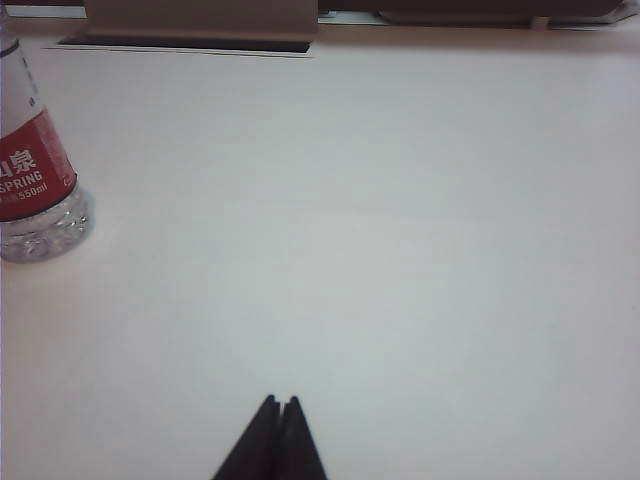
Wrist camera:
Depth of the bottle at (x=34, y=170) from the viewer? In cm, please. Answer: Close to 27 centimetres.
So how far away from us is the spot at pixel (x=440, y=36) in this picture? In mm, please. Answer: It's about 661 millimetres away.
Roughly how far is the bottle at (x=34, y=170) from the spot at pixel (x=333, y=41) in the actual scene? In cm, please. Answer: 49 centimetres
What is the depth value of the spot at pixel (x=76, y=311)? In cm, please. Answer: That's 27 centimetres.
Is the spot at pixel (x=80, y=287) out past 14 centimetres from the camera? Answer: yes
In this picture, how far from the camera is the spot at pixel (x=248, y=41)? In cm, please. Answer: 67 centimetres.
